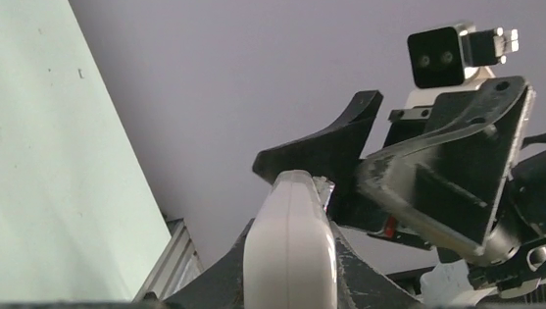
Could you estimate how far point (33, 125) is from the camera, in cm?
51.4 cm
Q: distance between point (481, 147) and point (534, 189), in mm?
91 mm
